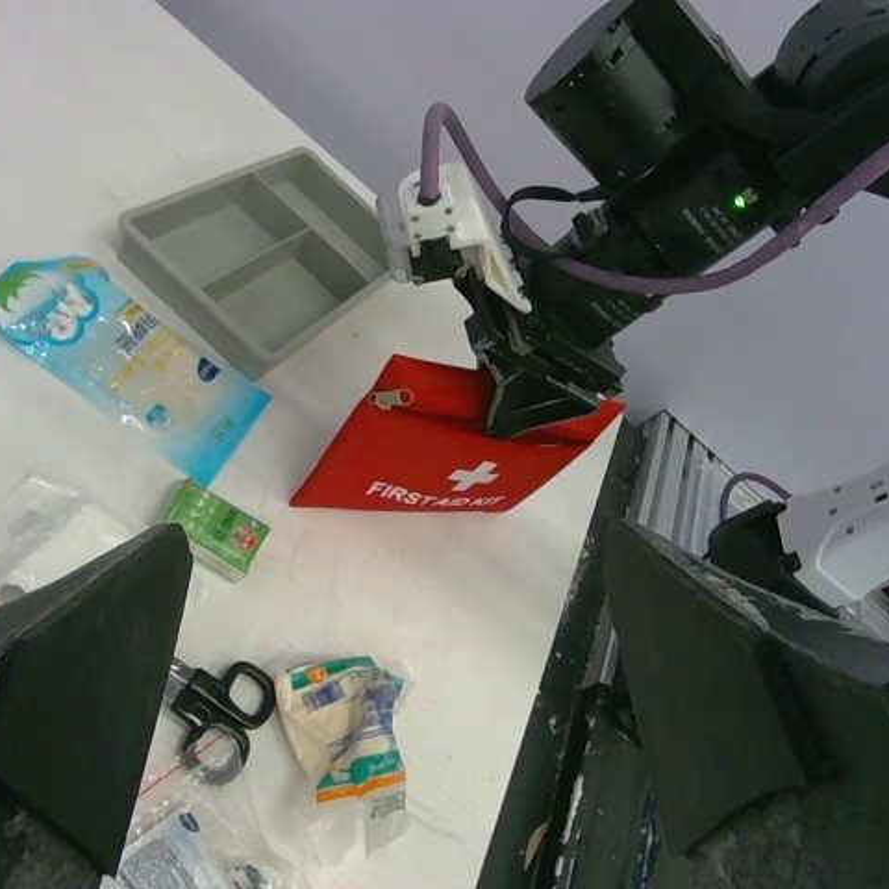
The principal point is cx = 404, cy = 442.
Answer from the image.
With the camera at the origin and axes x right, y down, z forward, what are the coordinates of the red first-aid pouch in cm?
[0.5, 0.6, 43.3]
